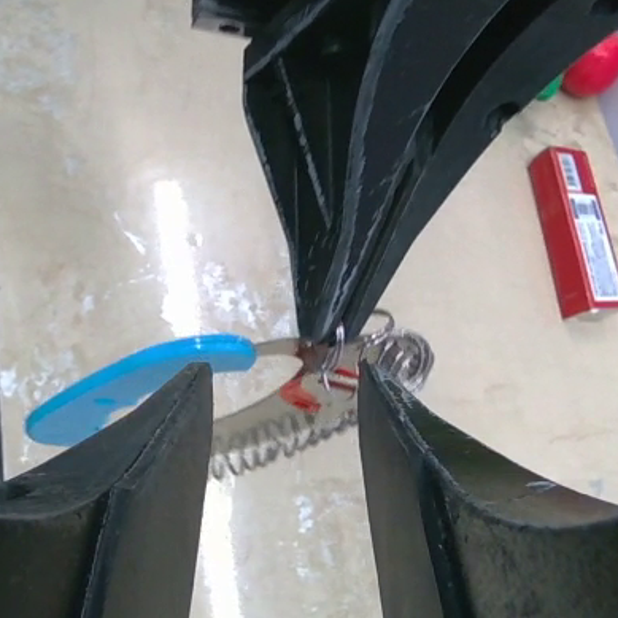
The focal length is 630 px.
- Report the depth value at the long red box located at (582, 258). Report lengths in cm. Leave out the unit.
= 63.4
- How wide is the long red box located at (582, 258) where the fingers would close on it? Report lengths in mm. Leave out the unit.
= 62
